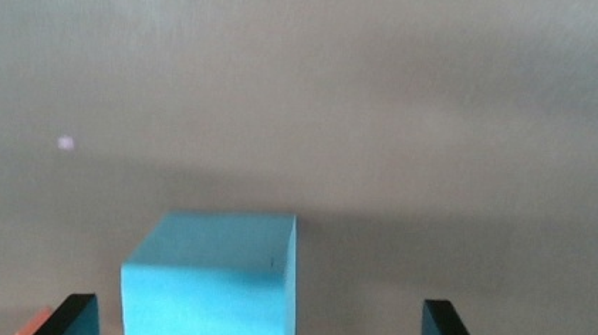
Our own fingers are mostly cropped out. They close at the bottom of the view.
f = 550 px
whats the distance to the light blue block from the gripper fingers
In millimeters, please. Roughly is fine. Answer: Roughly 46 mm.
